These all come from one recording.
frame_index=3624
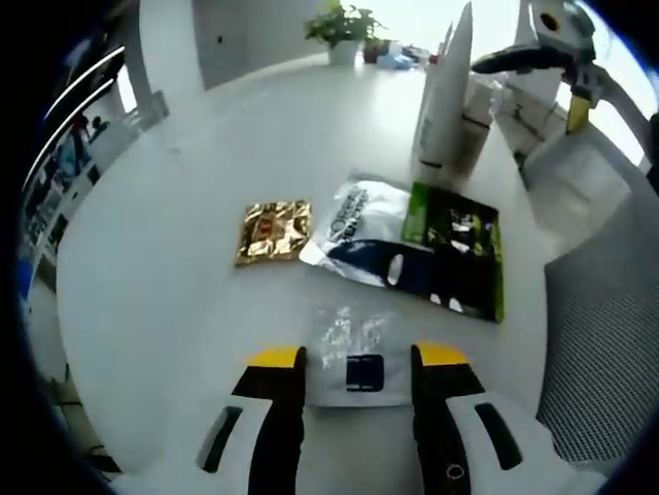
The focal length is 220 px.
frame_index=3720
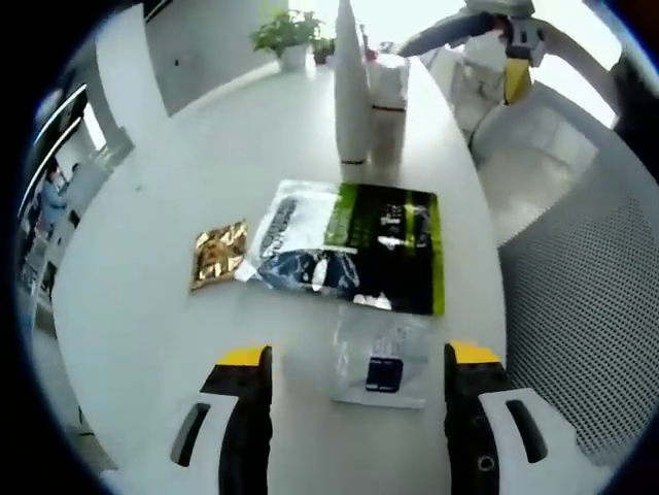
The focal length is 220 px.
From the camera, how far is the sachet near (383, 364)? 12.5 cm
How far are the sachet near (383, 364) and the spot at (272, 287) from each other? 9.6 cm
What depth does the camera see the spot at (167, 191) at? 24.5 cm
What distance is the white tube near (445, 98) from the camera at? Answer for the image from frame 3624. 11.9 cm
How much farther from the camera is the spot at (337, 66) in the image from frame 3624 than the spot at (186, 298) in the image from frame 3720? 49.9 cm
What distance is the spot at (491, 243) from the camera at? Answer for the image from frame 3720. 16.9 cm
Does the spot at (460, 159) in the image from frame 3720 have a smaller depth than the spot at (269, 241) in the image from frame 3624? No
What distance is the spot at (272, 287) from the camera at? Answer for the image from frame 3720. 15.5 cm
